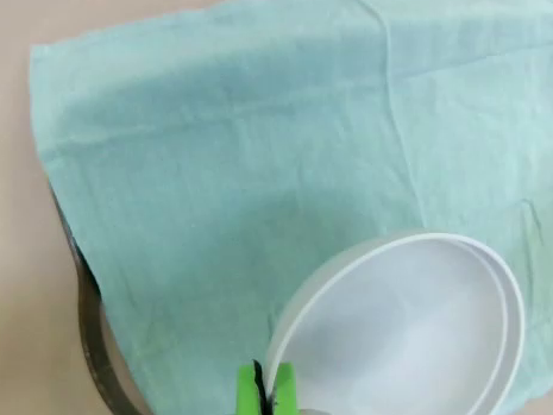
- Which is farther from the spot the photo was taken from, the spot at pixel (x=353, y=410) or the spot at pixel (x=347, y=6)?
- The spot at pixel (x=347, y=6)
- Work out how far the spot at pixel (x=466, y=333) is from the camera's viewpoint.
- Approximately 6.9 inches
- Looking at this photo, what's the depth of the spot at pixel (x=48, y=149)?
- Approximately 7.9 inches
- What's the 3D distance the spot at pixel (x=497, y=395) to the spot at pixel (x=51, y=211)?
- Approximately 9.6 inches
